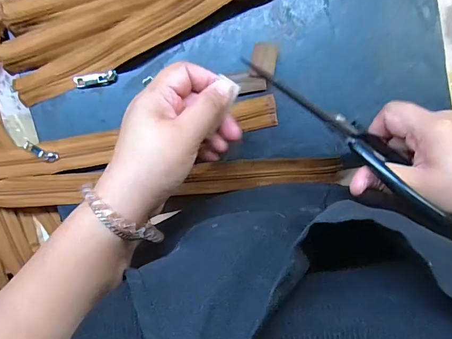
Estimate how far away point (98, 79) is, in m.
0.358
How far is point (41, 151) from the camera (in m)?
0.368
